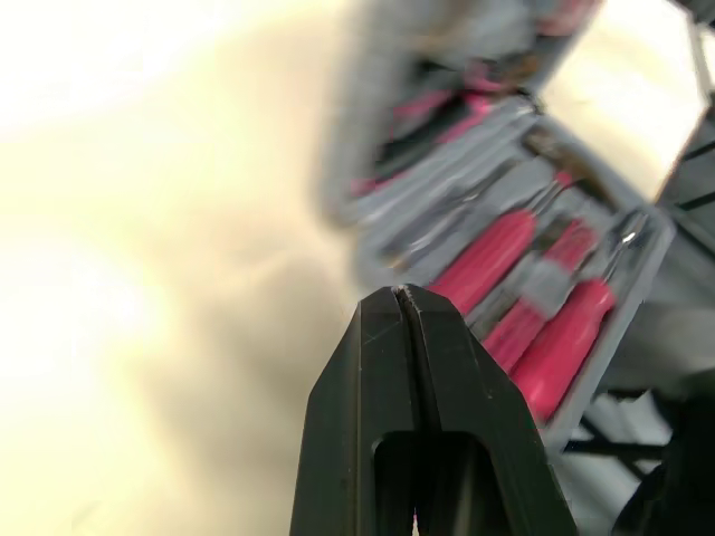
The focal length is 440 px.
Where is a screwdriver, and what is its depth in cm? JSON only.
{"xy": [467, 279], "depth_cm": 19.5}
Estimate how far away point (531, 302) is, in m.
0.202
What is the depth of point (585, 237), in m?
0.244
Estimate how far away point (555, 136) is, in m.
0.278
